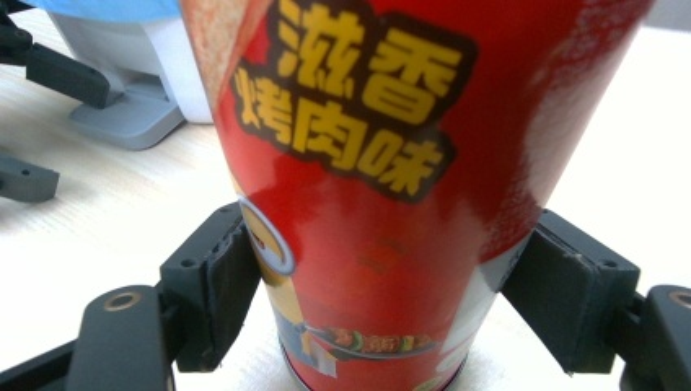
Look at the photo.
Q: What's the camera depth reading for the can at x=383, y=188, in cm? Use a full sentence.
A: Relative to the camera, the can at x=383, y=188 sits at a depth of 4.5 cm.
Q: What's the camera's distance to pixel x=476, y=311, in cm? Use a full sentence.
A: The camera sees pixel x=476, y=311 at a depth of 7.1 cm.
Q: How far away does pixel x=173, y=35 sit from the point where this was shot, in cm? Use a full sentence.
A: The distance between the lens and pixel x=173, y=35 is 18.5 cm.
